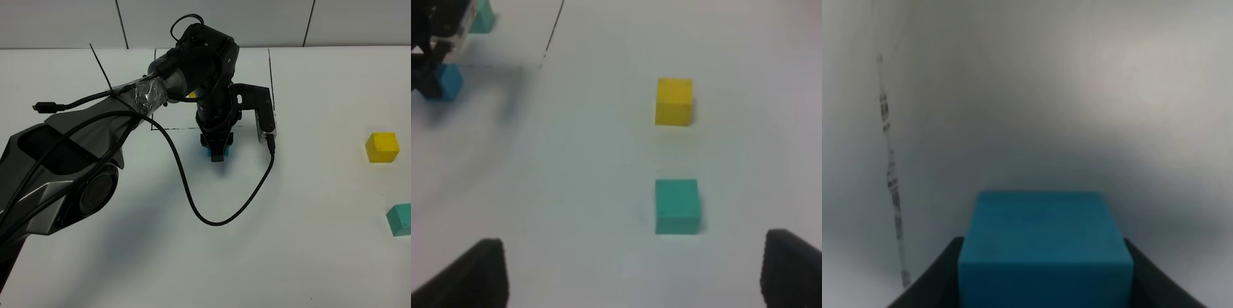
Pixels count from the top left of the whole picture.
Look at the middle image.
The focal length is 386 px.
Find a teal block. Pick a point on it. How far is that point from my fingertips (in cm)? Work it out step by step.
Where the fingertips would meet: at (630, 255), depth ~ 12.0 cm
Teal block: at (677, 206), depth ~ 35.9 cm
Ahead = object depth - fingertip depth = 35.9 - 12.0 = 23.9 cm
Right of the fingertips ~ 5.3 cm
Down from the fingertips ~ 1.6 cm
Distance = sqrt(ahead**2 + right**2 + down**2) = sqrt(23.9**2 + 5.3**2 + 1.6**2) = 24.5 cm
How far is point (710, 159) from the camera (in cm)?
43.2
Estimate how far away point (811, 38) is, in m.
0.55
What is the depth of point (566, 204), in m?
0.41
